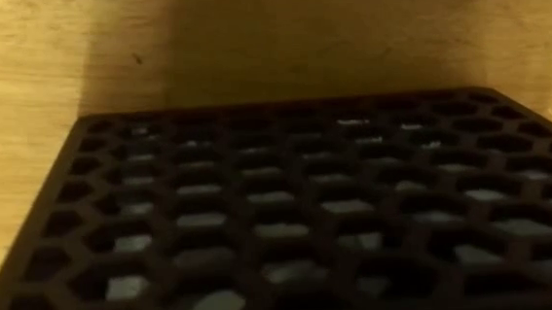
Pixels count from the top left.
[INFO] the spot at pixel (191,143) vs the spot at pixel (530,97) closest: the spot at pixel (191,143)
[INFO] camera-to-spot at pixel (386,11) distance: 9 inches
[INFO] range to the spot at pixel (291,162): 7 inches
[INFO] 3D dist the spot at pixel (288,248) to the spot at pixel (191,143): 3 inches
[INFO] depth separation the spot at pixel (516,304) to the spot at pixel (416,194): 2 inches
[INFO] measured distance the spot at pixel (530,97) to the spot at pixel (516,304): 6 inches
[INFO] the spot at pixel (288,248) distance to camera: 5 inches
